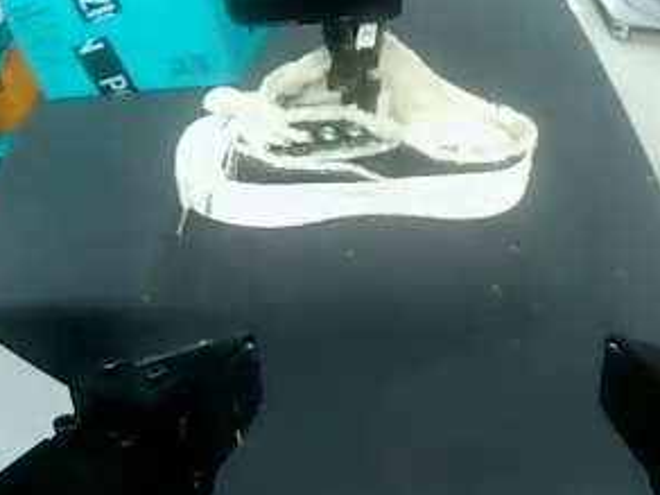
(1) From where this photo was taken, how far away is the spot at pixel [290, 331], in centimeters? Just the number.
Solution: 31.2
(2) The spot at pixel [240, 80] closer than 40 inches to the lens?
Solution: yes
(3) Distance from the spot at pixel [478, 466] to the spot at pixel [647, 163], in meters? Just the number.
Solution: 0.281
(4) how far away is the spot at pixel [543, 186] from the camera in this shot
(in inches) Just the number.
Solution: 13.4
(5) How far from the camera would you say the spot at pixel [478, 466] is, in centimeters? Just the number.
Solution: 24.4
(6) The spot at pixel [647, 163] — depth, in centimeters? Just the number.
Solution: 33.2
